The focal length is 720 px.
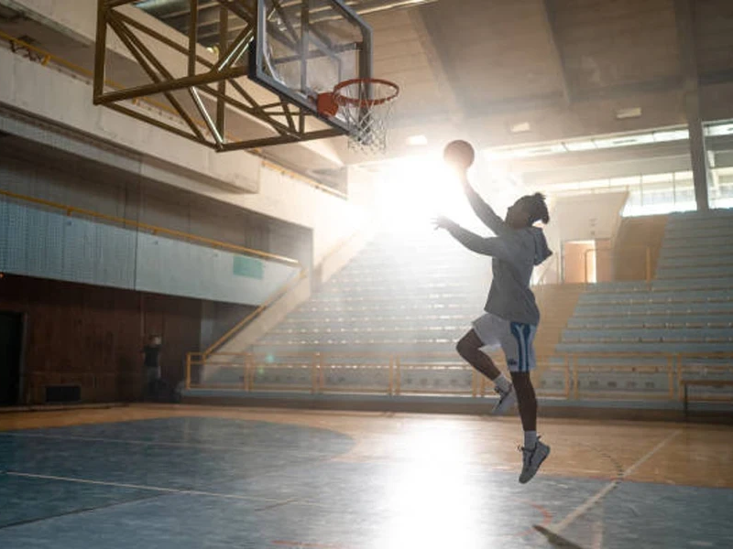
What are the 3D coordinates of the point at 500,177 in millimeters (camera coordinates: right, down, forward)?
(5048, -3637, 27275)

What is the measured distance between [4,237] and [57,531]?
10701 mm

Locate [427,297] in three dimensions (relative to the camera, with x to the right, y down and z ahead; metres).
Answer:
(1.68, 0.64, 19.94)

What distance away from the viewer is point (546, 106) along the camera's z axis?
21.6 m

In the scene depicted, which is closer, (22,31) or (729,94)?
(22,31)

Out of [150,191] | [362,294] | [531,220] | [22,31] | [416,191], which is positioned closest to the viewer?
[531,220]

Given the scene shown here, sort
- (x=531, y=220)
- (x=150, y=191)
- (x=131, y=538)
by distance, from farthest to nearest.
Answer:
(x=150, y=191), (x=531, y=220), (x=131, y=538)

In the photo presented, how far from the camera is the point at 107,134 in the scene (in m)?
14.5

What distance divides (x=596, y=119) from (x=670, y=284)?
262 inches

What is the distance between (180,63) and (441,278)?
928 centimetres

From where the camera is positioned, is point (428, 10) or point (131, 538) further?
point (428, 10)

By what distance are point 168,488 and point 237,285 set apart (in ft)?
47.4

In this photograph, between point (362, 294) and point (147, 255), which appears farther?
point (362, 294)

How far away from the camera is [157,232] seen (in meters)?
17.4

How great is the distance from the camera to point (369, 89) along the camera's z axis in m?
9.62

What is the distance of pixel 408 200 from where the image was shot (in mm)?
26341

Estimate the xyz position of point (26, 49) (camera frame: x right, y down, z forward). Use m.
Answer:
(-7.21, -4.76, 15.19)

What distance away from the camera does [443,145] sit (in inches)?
924

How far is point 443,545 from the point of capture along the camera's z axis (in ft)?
11.1

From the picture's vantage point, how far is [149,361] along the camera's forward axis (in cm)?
1704

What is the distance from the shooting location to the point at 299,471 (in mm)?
5761

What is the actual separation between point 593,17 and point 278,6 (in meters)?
13.0

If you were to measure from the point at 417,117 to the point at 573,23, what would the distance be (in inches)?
231
